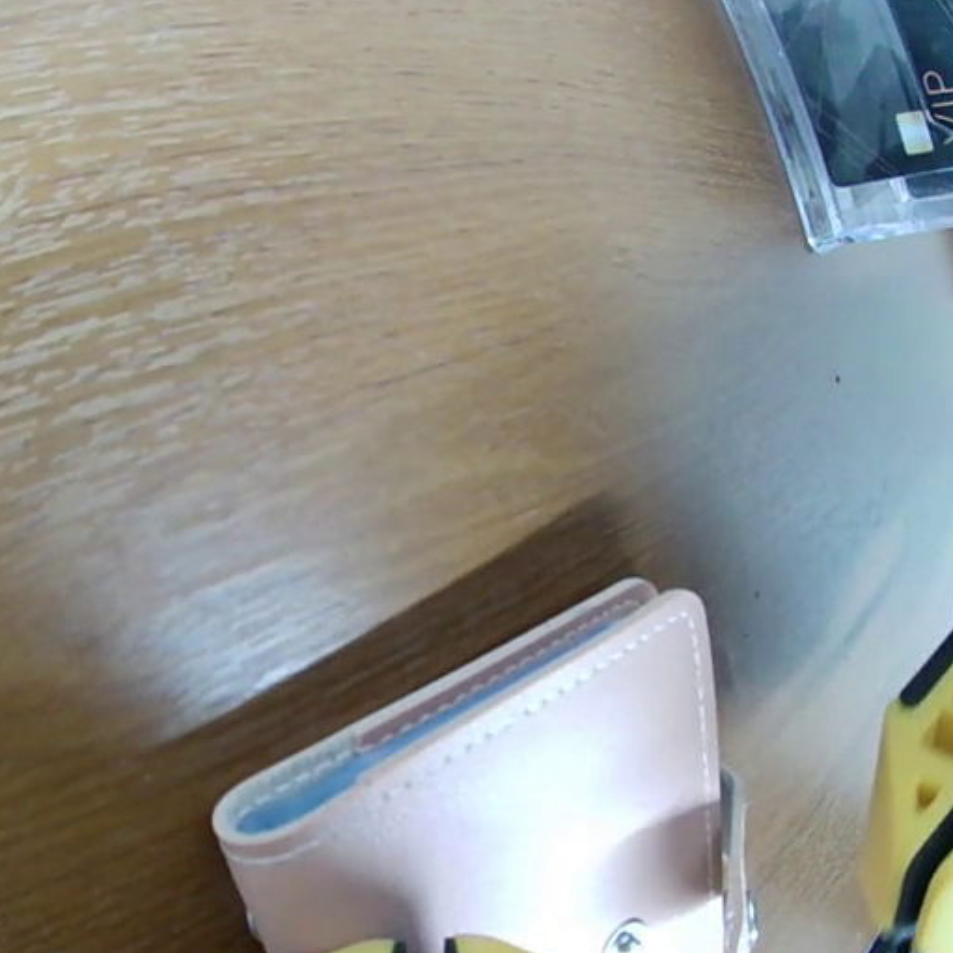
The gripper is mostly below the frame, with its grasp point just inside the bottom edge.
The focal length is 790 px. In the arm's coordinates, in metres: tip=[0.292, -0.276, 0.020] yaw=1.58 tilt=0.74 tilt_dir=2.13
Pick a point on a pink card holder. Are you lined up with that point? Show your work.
Pink card holder: pixel (532, 802)
Going straight down, the gripper lands at: (391, 908)
Error right in the image ≈ 0.012 m
Error up in the image ≈ 0.017 m
Image right, in the arm's axes = (cos(yaw), sin(yaw)) = (cos(1.58), sin(1.58)) = (-0.009, 1.000)
Image up, in the arm's axes = (-sin(yaw), cos(yaw)) = (-1.000, -0.009)
Move = error right · image right + error up · image up = 0.012 · (-0.009, 1.000) + 0.017 · (-1.000, -0.009) = (-0.017, 0.012) m
Target = tip + move = (0.292, -0.276) + (-0.017, 0.012) = (0.275, -0.264) m
Distance to move = √((-0.017)² + 0.012²) = 0.021 m
Lined up (within 0.02 m)? 0.021 ≥ 0.02, so no
